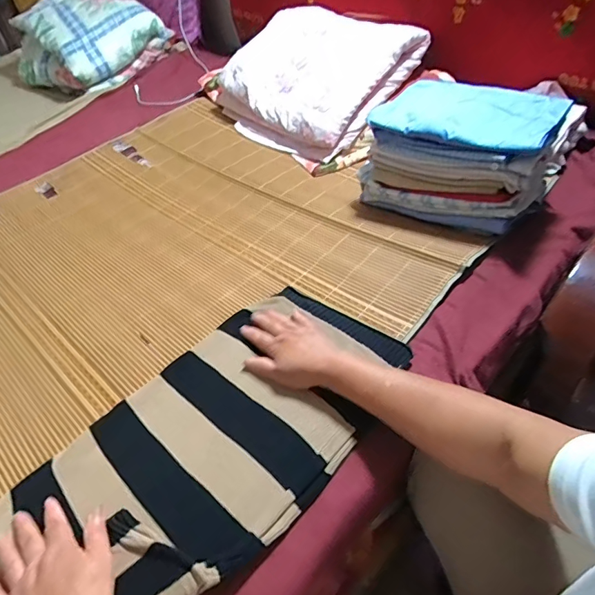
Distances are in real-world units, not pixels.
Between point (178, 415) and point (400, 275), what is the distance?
40.1 cm

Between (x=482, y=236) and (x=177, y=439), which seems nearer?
(x=177, y=439)

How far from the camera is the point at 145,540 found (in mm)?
439

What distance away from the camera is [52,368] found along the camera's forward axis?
65.0cm

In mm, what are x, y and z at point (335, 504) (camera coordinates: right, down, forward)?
(43, 231, 474)

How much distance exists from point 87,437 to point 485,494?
0.482 metres

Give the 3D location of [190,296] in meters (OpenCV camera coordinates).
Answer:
(-0.185, -0.001, 0.744)

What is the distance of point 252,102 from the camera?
1.129m

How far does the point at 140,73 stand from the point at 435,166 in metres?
1.264

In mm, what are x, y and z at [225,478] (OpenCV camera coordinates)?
(-83, 208, 490)

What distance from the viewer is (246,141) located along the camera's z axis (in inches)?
44.62

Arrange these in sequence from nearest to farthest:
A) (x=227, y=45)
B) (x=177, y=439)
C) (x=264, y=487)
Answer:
(x=264, y=487)
(x=177, y=439)
(x=227, y=45)

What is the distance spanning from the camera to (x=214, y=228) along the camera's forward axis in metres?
0.889

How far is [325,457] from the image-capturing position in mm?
495

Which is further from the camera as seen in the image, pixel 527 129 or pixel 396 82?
pixel 396 82

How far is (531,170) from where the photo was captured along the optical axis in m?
0.645

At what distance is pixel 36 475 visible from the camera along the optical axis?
1.679 ft

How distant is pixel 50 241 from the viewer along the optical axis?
907 millimetres

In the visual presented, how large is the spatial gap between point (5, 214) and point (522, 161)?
104.1 cm

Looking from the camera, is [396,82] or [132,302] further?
[396,82]

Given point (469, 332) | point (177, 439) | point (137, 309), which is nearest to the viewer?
point (177, 439)

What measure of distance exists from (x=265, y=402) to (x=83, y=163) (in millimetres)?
878

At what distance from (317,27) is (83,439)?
115.0 centimetres
